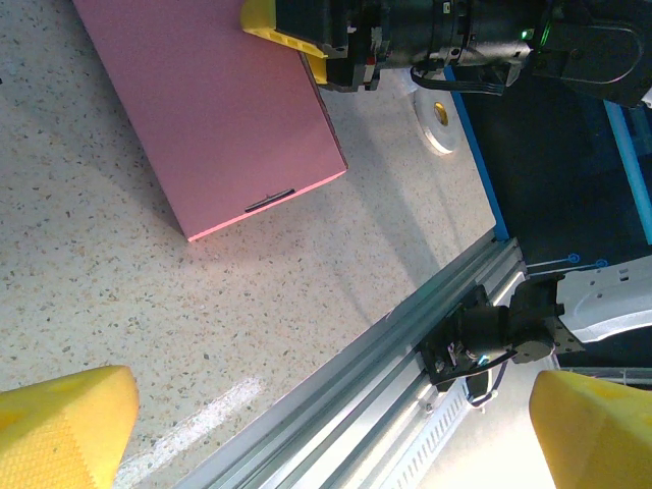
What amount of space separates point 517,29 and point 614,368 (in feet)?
2.33

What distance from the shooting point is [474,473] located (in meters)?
0.50

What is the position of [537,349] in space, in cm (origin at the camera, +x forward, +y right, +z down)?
(43.6, 23.5, 11.8)

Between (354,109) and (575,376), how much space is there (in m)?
0.45

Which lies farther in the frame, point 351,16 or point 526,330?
point 526,330

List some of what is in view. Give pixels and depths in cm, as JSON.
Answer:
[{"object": "small white tape roll", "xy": [439, 117], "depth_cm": 64.8}]

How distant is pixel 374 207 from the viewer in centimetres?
47.3

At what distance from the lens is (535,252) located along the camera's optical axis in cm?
75.8

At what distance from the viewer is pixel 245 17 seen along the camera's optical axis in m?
0.26

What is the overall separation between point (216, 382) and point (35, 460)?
0.24 meters

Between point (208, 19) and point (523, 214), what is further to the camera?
point (523, 214)

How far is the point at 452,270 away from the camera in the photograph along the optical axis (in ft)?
1.92

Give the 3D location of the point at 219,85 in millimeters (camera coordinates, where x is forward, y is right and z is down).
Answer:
(271, -73, -109)

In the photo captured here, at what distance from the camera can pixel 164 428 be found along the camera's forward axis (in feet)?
0.85

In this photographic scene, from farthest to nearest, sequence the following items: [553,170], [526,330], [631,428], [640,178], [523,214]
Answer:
1. [523,214]
2. [553,170]
3. [640,178]
4. [526,330]
5. [631,428]

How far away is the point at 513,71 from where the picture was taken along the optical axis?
0.870 ft

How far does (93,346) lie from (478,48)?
1.004 feet

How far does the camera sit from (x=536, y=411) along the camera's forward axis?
0.296 feet
